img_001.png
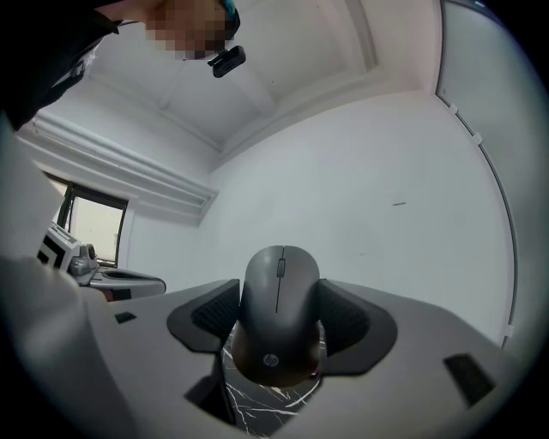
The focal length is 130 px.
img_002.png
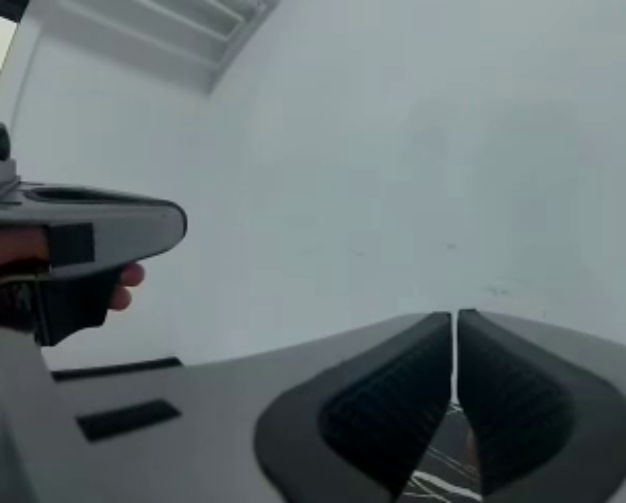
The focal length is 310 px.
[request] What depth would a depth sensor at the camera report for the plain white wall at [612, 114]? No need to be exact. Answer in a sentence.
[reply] From where the picture was taken, the plain white wall at [612, 114] is about 35 cm away.
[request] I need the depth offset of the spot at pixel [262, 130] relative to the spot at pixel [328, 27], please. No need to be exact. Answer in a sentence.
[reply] Depth-wise, the spot at pixel [262, 130] exceeds the spot at pixel [328, 27] by 27 cm.
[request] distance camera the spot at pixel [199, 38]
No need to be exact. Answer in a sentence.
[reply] Looking through the camera, the spot at pixel [199, 38] is about 150 cm away.
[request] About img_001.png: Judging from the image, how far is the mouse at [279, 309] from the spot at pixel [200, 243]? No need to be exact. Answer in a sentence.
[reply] The direct distance between the mouse at [279, 309] and the spot at pixel [200, 243] works out to 191 cm.
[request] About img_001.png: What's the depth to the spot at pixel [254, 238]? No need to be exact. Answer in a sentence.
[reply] The camera is separated from the spot at pixel [254, 238] by 114 cm.
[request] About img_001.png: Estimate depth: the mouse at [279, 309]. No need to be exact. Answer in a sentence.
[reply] Looking through the camera, the mouse at [279, 309] is about 8 cm away.
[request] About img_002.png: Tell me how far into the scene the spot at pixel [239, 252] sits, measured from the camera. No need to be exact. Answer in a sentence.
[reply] The z-distance from the camera to the spot at pixel [239, 252] is 134 cm.
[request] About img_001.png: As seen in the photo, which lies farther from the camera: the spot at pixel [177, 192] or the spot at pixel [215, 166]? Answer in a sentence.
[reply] Comparing how far the spot at pixel [177, 192] and the spot at pixel [215, 166] are from the camera, the farther is the spot at pixel [215, 166].
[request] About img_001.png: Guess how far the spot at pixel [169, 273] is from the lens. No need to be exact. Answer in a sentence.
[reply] In camera coordinates, the spot at pixel [169, 273] has a depth of 130 cm.
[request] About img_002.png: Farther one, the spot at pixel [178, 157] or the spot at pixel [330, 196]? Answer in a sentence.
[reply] Out of the spot at pixel [178, 157] and the spot at pixel [330, 196], the one further from the camera is the spot at pixel [178, 157].
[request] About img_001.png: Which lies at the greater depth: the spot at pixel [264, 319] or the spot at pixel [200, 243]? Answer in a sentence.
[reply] Comparing the spot at pixel [264, 319] with the spot at pixel [200, 243], the object at greater depth is the spot at pixel [200, 243].
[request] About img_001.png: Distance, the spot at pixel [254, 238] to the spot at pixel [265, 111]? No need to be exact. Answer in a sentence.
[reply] The straight-line distance between the spot at pixel [254, 238] and the spot at pixel [265, 111] is 185 cm.
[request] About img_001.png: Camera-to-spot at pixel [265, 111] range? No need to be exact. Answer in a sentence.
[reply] The spot at pixel [265, 111] lies at roughly 162 cm from the camera.
